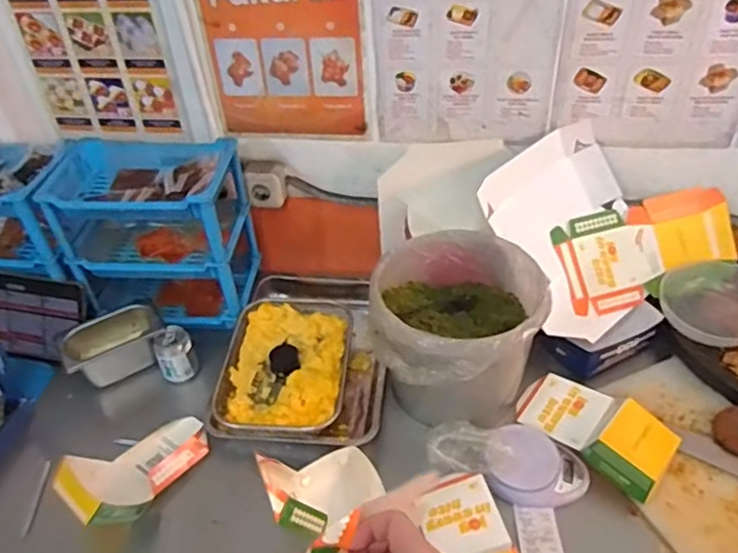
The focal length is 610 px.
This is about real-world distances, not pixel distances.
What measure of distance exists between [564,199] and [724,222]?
0.958 feet

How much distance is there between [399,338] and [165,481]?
0.419 meters

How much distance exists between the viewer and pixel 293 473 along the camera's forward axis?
928mm

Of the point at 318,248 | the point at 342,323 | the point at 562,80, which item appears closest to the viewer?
the point at 562,80

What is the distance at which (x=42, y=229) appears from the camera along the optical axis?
3.508ft

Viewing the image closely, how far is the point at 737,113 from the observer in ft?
3.381

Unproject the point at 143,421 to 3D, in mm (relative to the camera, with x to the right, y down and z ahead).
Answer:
(-412, 264, 1104)

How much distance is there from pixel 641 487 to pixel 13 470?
3.287ft

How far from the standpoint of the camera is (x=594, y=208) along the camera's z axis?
1127 mm

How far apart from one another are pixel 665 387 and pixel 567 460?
236mm

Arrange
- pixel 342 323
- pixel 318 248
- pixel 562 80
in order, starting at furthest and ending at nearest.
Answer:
pixel 318 248 → pixel 342 323 → pixel 562 80

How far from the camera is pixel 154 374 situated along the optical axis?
44.44 inches

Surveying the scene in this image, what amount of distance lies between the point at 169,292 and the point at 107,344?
19.4 centimetres

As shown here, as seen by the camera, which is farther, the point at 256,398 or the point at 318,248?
the point at 318,248

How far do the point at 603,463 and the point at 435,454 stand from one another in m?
0.239

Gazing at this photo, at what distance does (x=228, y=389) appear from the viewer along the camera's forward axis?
1.043 meters

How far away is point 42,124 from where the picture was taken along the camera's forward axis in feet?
3.958

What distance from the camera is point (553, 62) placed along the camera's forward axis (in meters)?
1.020

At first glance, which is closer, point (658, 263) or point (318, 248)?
point (658, 263)

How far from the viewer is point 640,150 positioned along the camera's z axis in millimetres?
1089

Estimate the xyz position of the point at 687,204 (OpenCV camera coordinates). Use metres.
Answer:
(0.573, -0.130, 1.128)

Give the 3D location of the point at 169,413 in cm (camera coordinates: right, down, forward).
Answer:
(-36.4, 25.2, 110.9)
